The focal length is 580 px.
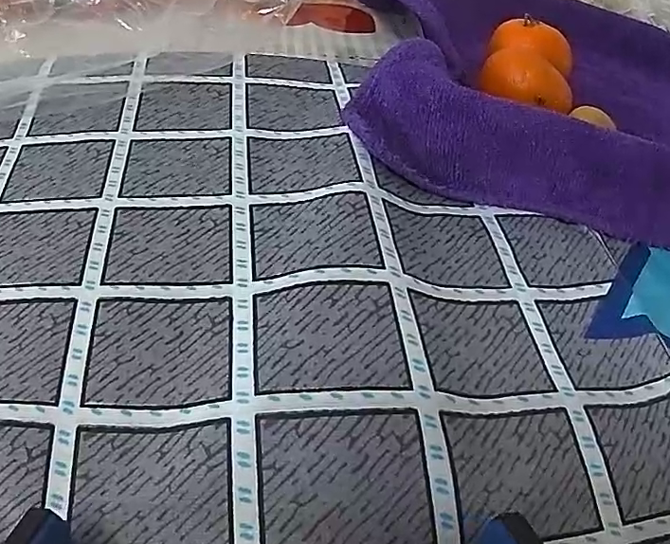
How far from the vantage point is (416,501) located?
0.376ft

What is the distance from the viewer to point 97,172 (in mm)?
185

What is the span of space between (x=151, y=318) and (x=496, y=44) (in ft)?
0.688

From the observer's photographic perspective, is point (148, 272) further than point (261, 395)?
Yes

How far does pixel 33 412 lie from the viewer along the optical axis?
119 millimetres

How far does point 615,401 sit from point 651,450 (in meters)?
0.017

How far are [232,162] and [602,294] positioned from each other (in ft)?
0.423

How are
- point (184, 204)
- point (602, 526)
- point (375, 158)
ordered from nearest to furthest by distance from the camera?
point (602, 526) < point (184, 204) < point (375, 158)

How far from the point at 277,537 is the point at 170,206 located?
11.0 centimetres

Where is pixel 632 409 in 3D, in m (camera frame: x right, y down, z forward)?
(0.082, 0.034, 0.142)

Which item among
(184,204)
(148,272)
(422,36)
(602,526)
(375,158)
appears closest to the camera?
(602,526)

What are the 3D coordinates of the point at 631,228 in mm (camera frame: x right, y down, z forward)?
(109, -19, 195)

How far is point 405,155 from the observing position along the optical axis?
0.196 meters

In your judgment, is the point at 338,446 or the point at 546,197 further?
the point at 546,197

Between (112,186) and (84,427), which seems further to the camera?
(112,186)

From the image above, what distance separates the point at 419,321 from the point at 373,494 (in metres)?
0.051

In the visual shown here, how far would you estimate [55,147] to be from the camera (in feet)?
0.635

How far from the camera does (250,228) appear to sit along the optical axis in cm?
17.2

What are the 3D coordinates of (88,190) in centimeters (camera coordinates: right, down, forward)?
(-8.0, -2.9, 17.9)

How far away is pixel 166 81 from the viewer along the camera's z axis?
0.228 meters

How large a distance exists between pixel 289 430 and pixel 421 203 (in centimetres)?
10.1

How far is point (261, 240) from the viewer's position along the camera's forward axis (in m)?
0.169

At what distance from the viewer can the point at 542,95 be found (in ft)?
0.715
